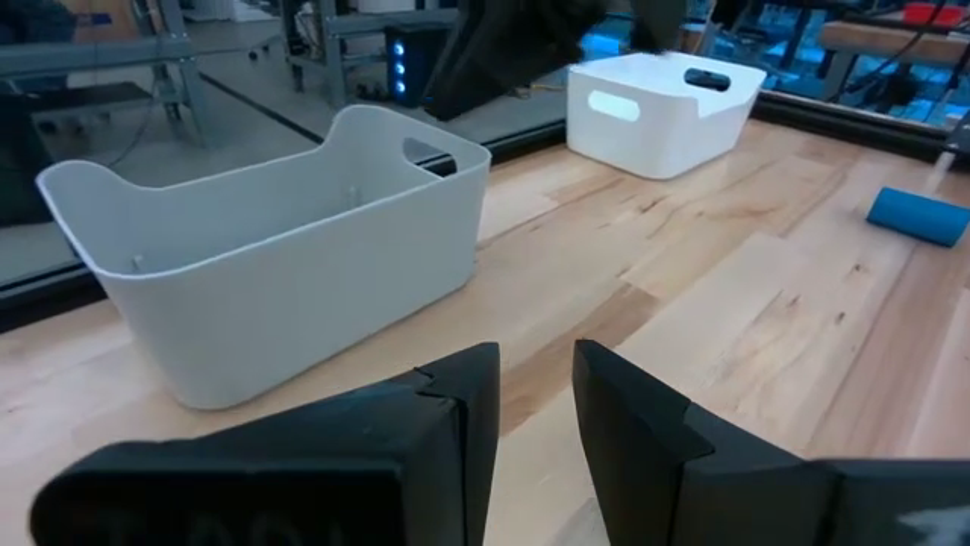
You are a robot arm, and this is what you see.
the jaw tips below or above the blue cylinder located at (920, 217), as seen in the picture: Below
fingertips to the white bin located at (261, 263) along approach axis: 88 millimeters
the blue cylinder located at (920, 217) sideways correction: Right 334 millimeters
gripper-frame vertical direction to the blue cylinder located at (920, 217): Down
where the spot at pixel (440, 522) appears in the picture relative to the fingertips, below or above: Below
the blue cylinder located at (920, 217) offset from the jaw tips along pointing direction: 288 millimeters
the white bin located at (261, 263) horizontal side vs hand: Left
